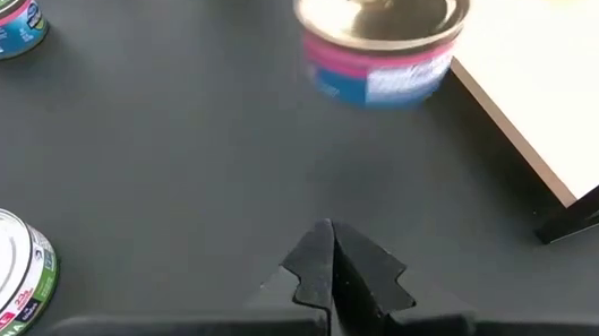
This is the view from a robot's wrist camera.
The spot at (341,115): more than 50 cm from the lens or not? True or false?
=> false
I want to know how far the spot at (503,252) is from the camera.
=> Looks like 24.5 cm.
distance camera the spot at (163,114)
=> Somewhere near 31.7 cm.
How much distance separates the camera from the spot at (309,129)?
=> Looks like 30.6 cm.
